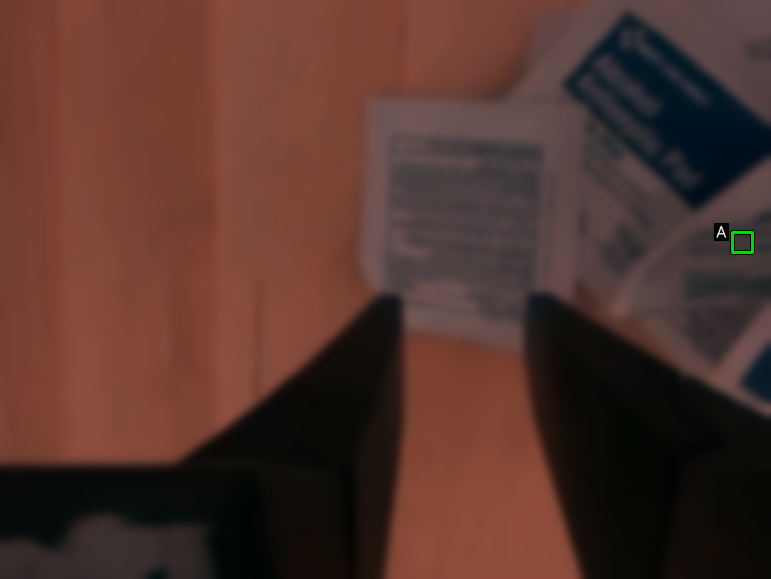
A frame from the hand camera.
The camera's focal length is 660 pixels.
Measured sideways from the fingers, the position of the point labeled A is 4.6 centimeters right.
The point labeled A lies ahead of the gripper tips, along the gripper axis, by 0.9 centimeters.
